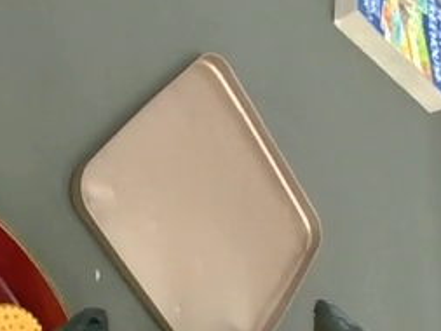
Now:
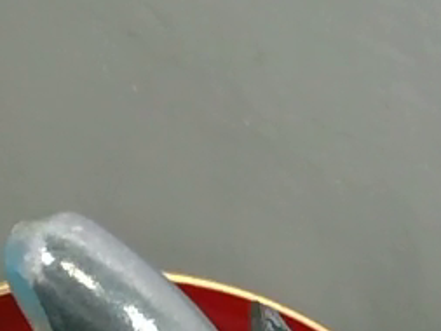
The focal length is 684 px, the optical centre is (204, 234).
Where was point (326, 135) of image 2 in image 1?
out of view
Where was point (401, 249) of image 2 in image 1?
[33, 91]
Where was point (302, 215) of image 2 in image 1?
out of view
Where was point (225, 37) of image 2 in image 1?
out of view
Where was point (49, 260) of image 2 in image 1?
out of view
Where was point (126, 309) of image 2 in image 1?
out of view
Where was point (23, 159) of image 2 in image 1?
out of view
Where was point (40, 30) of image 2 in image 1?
out of view
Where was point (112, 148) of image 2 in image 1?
out of view
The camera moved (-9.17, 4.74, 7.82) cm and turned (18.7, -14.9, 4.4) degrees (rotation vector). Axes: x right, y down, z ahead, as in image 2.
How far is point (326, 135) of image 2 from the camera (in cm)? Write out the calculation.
Same point in image 1: out of view, so can't triangulate
Depth by eye ~ 35.0 cm
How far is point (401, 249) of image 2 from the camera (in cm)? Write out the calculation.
Same point in image 1: (33, 91)
Lens distortion: small
With the camera's turn undone = (33, 91) rotated by (-18.7, 14.9, -4.4) degrees = (215, 325)
Disparity in x = 215 - 401 = -186 px
Pixels from centre = 215 - 204 = 11 px
Depth = (focal length * move right - pixels from centre * move ahead) / disparity = (684 * (-9.17) - 11 * 7.82) / (-186) = (-6272.28 - 86.02) / (-186) = -6358.3 / (-186) = 34.2 cm
